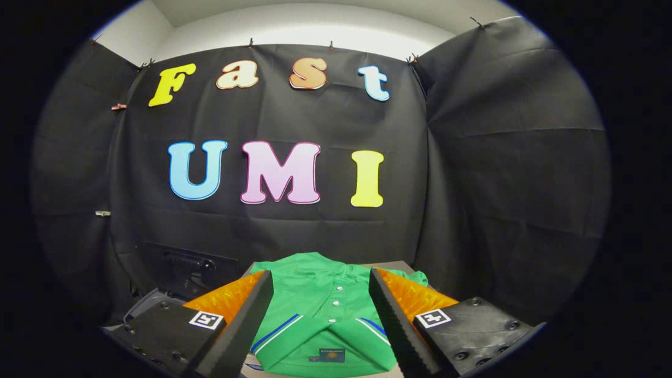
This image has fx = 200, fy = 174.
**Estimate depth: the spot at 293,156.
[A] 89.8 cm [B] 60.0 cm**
A

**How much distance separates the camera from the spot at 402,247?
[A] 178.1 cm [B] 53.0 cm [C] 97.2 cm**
C

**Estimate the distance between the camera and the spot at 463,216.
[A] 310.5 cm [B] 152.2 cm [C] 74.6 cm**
C

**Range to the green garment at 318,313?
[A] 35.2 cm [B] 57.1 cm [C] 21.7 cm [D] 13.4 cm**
C

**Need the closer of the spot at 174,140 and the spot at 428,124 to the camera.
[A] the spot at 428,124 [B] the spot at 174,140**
B

